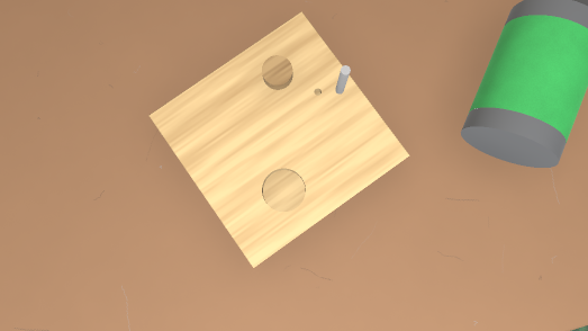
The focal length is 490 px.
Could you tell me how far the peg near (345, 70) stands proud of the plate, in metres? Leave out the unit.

0.05

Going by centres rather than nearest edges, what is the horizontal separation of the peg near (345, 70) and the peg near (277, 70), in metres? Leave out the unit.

0.05

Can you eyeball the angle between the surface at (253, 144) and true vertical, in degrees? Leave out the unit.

90

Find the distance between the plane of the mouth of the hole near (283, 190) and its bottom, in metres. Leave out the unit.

0.01

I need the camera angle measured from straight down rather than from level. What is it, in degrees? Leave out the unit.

8

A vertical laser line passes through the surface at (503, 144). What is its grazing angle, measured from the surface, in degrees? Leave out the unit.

0

